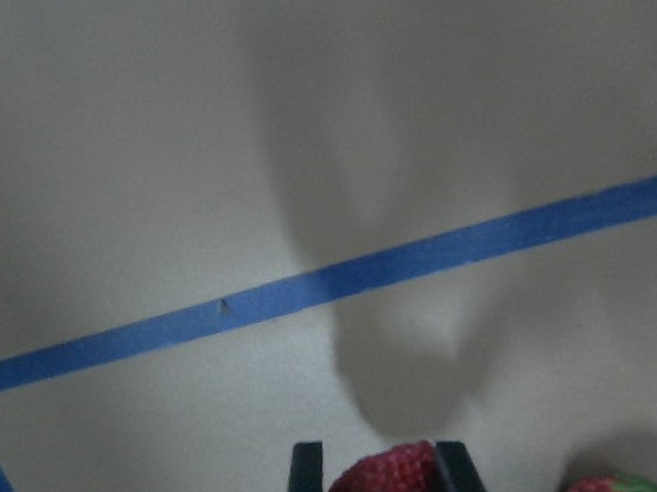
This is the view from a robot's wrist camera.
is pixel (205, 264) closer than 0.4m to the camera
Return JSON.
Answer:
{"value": true}
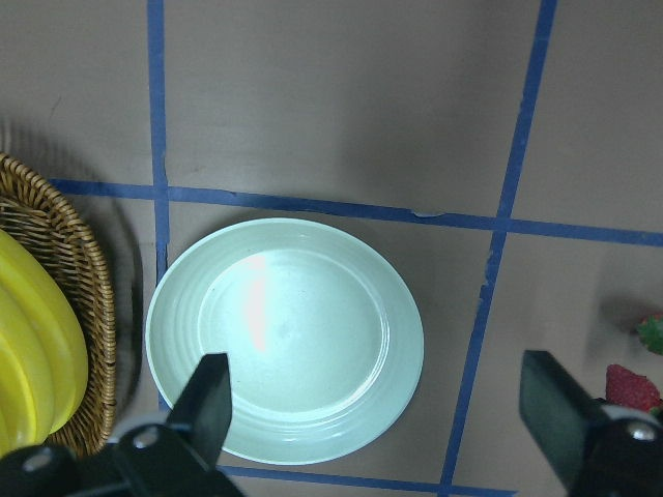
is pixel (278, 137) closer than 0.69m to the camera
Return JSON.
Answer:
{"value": true}
